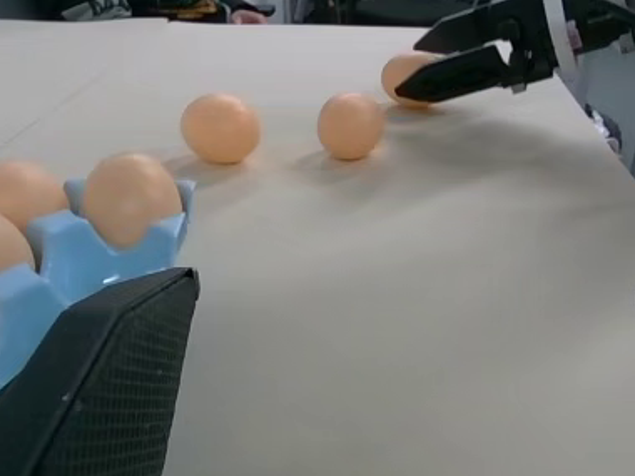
The camera is separated from the surface at (223, 151) by 40.8 cm.
The estimated distance from the surface at (74, 435) to the surface at (17, 271) is 17.4 cm.
Judging by eye, the surface at (17, 271) is 22.2 cm from the camera.
